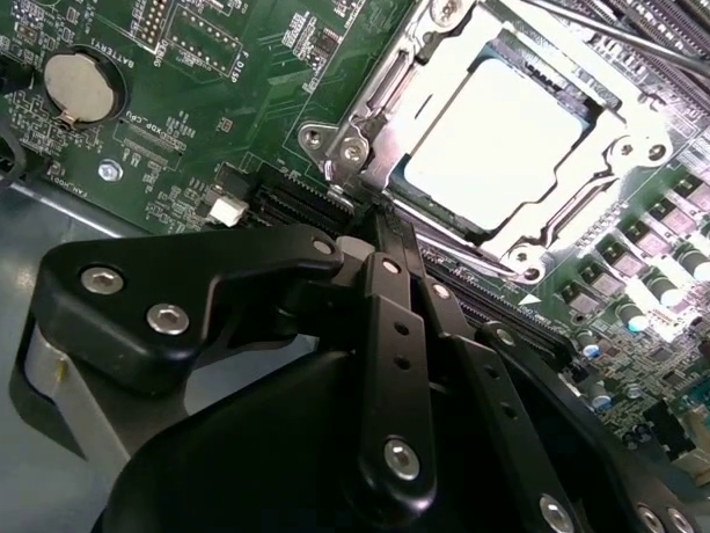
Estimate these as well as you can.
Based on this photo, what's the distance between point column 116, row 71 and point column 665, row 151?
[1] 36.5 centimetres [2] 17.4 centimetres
2
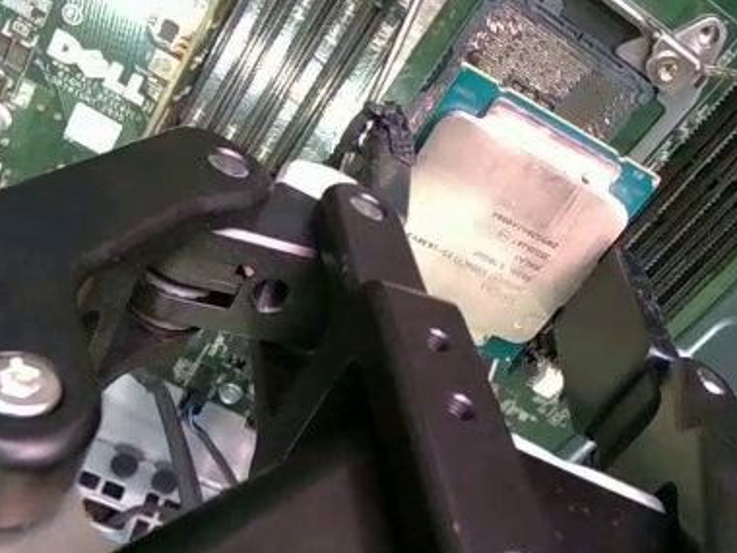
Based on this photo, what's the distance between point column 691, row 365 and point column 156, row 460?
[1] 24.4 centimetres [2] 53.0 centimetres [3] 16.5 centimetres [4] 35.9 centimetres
1
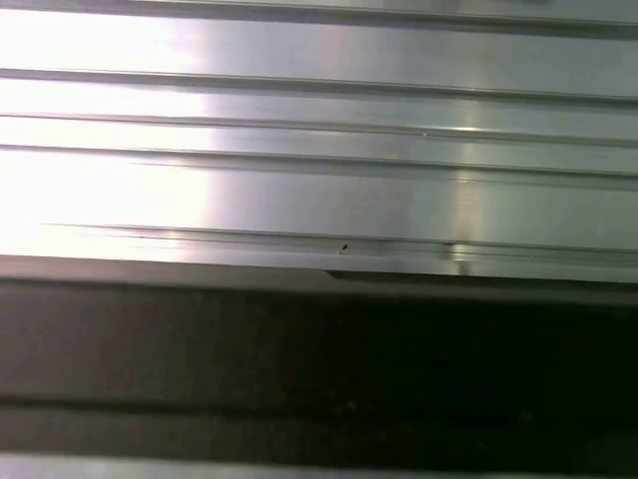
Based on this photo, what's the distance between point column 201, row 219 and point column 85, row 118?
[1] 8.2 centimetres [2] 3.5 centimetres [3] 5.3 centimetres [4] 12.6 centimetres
1
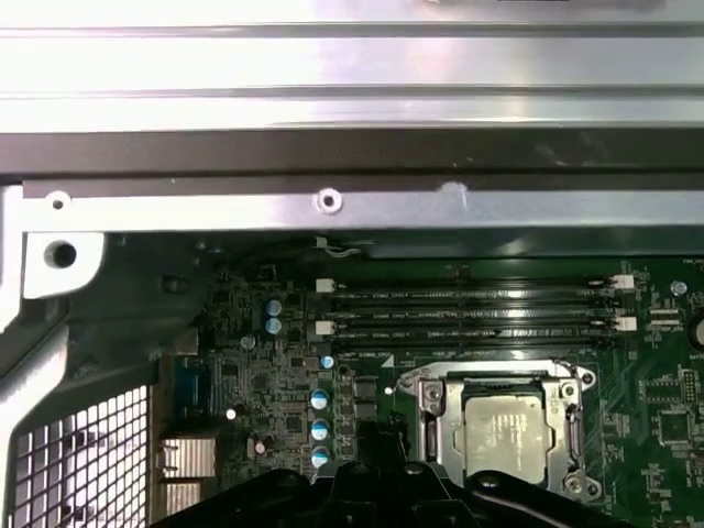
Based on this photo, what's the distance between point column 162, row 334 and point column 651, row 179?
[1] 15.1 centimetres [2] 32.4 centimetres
1
